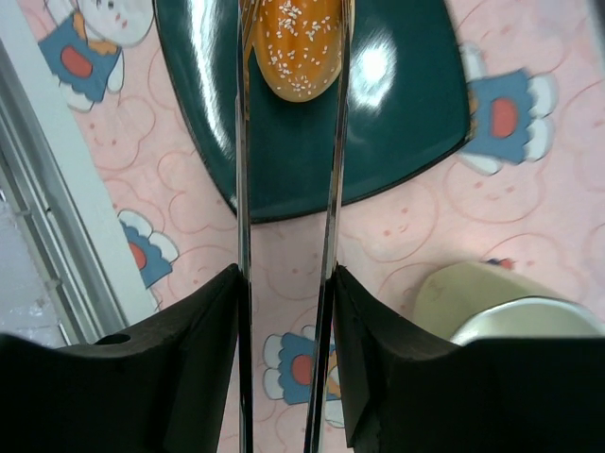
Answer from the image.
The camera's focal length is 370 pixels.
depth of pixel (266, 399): 30.7 centimeters
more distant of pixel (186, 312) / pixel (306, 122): pixel (306, 122)
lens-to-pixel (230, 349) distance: 12.2 centimeters
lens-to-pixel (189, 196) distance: 28.9 centimeters
